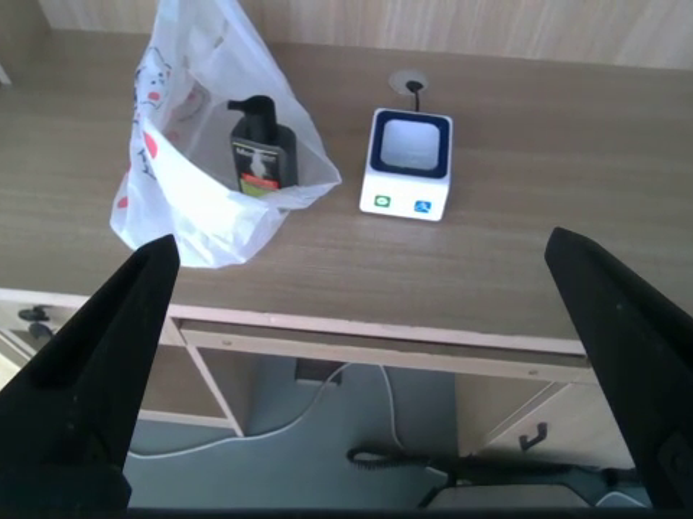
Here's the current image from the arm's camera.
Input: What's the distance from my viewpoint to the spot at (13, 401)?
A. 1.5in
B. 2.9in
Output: B
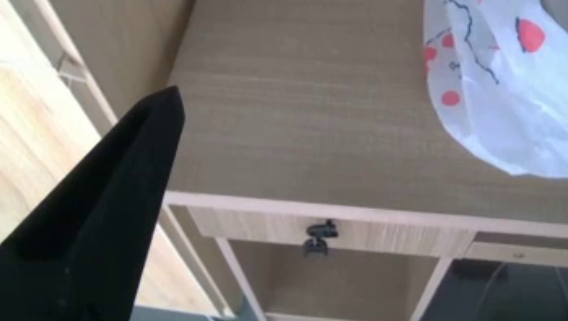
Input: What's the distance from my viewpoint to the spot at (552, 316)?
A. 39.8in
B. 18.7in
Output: A
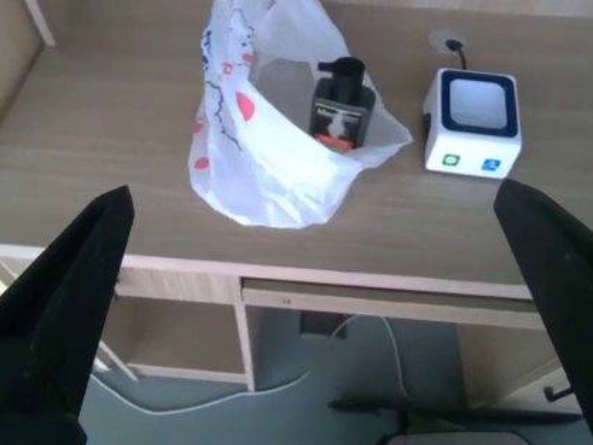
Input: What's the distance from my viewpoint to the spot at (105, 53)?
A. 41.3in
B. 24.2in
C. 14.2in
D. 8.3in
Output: B
